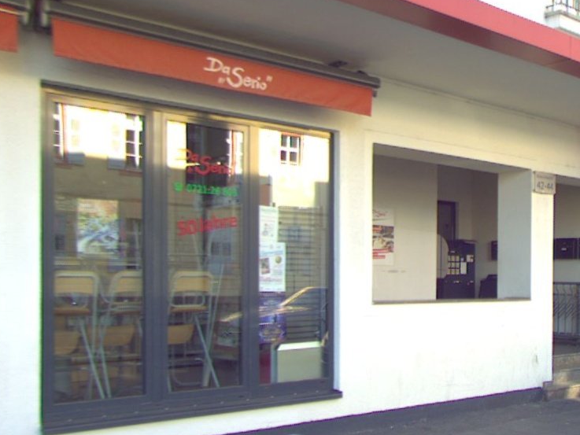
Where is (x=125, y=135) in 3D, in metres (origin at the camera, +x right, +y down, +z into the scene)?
(-2.17, -1.04, 11.07)

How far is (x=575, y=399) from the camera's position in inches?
345

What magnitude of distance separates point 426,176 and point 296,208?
4057 millimetres

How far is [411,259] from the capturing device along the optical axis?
10.5 metres

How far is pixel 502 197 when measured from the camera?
9360 mm

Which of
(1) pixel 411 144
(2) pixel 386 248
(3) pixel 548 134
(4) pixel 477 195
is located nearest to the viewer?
(1) pixel 411 144

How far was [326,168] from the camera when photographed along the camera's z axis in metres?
7.50

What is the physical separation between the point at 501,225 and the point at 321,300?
123 inches

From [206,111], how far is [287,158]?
0.94 m

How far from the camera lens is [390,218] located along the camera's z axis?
10.4 m

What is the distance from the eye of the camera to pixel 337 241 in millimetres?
7229

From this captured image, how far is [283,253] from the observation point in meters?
7.01

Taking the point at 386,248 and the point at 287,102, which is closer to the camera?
the point at 287,102

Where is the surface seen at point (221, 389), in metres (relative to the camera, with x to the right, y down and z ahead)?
(-0.55, 1.38, 6.52)

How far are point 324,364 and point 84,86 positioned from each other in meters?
3.14

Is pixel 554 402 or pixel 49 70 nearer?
pixel 49 70

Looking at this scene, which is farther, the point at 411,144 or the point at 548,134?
the point at 548,134

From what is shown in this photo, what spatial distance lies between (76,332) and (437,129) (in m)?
4.00

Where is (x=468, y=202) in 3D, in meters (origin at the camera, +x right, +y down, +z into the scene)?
(3.17, -0.26, 13.62)

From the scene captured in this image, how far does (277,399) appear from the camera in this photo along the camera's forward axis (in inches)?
261

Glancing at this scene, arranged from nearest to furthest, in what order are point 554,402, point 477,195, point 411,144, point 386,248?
point 411,144 → point 554,402 → point 386,248 → point 477,195

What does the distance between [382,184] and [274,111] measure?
371cm

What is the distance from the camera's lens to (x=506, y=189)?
9.33 m
